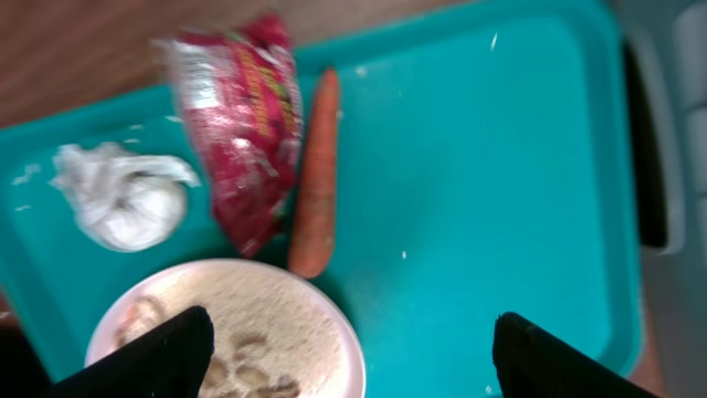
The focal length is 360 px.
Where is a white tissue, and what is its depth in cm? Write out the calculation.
Pixel: (124, 192)
Endpoints: (109, 247), (131, 152)
Apparent size = √((131 - 109)² + (247 - 152)²) = 98 px
Physical size ≈ 6.1 cm
Depth = focal length × physical size / apparent size = 360 × 6.1 / 98 = 22.4 cm
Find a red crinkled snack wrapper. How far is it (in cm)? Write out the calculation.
Pixel: (232, 67)
Endpoints: (225, 33), (266, 241)
Apparent size = √((266 - 225)² + (241 - 33)²) = 212 px
Physical size ≈ 12.3 cm
Depth = focal length × physical size / apparent size = 360 × 12.3 / 212 = 20.9 cm
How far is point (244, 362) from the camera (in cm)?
25.5
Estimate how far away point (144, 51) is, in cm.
22.9
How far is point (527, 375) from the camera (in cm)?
7.9
